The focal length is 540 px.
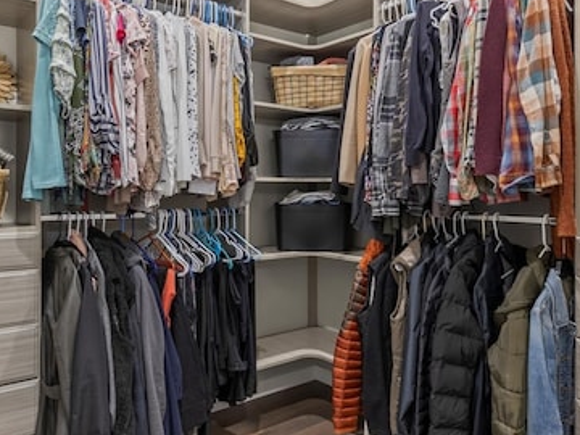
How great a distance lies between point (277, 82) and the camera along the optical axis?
106 inches

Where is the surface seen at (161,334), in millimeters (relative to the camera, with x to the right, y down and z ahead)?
(-470, 422, 1974)

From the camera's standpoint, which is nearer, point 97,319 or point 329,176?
point 97,319

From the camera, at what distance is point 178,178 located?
6.70 feet

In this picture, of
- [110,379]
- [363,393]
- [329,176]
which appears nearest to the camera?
[110,379]

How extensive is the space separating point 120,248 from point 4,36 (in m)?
0.96

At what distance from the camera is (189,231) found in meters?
2.33

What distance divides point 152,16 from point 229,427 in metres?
1.90

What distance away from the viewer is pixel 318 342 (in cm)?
288

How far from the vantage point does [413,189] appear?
6.66 feet

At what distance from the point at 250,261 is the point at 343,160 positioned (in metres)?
0.60

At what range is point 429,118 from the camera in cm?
194

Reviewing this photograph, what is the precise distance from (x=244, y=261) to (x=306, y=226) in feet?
1.58

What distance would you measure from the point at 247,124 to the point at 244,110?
0.06m

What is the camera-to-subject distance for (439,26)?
1938 mm

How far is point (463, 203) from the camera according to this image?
6.10ft

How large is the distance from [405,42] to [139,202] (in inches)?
47.3

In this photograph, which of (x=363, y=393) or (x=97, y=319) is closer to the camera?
(x=97, y=319)

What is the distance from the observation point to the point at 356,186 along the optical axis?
7.37ft

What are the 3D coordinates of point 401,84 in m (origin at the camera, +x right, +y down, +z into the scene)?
(0.43, -0.51, 2.03)

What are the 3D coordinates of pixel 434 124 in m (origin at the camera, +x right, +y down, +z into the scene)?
(0.52, -0.34, 1.94)

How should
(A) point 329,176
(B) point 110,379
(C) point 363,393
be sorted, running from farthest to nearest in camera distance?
(A) point 329,176, (C) point 363,393, (B) point 110,379

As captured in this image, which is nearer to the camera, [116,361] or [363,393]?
[116,361]
